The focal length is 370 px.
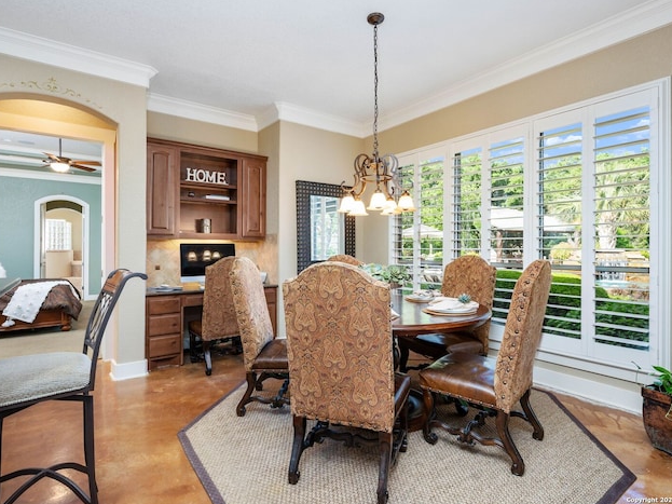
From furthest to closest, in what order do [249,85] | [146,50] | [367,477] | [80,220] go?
1. [80,220]
2. [249,85]
3. [146,50]
4. [367,477]

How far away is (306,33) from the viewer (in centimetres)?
297

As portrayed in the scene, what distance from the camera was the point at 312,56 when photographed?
3335 millimetres

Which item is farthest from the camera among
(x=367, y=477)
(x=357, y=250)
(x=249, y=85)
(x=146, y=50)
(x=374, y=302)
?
(x=357, y=250)

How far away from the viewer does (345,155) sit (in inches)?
201

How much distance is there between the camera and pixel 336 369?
177 centimetres

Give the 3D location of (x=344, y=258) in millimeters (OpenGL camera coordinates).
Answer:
(83, -63, -3599)

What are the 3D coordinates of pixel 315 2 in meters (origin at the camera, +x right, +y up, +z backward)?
(-0.15, 1.75, -2.59)

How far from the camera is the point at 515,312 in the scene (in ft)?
6.26

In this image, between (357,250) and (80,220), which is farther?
(80,220)

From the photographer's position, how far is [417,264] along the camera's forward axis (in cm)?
442

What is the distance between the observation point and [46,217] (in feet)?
30.0

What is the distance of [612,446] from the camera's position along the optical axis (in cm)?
227

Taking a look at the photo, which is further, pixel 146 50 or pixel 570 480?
pixel 146 50

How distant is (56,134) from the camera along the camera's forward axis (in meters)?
3.80

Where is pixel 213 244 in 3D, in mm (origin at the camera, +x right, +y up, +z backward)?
(-1524, 93, -4539)

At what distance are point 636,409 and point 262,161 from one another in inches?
172

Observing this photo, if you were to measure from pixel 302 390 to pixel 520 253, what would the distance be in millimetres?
2535

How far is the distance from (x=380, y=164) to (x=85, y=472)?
240cm

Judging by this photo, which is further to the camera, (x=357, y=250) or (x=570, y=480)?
(x=357, y=250)

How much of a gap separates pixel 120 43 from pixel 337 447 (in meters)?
3.57

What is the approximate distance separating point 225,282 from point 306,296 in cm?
210

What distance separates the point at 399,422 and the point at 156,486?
1418 millimetres
